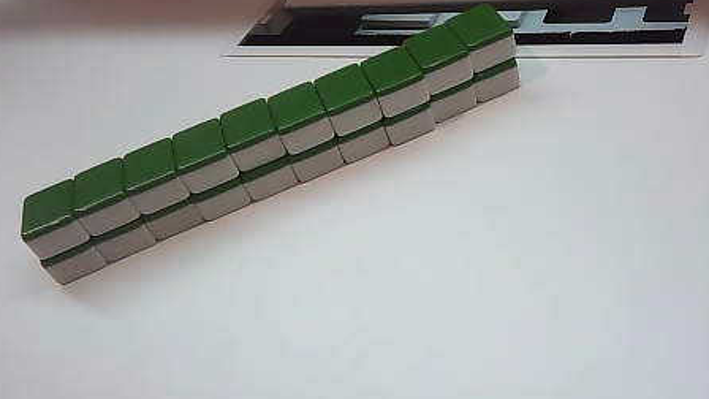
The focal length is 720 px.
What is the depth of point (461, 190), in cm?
43.7
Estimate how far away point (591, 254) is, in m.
0.379
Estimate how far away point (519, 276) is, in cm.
38.0
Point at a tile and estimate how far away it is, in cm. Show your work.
Pixel: (51, 230)
Opposite edges: (20, 233), (72, 212)
Apparent span = √((72 - 20)² + (233 - 212)²) = 56 px
Real span ≈ 3.2 cm
Distance from the camera = focal length · real span / apparent span = 720 · 3.2 / 56 = 41.1 cm
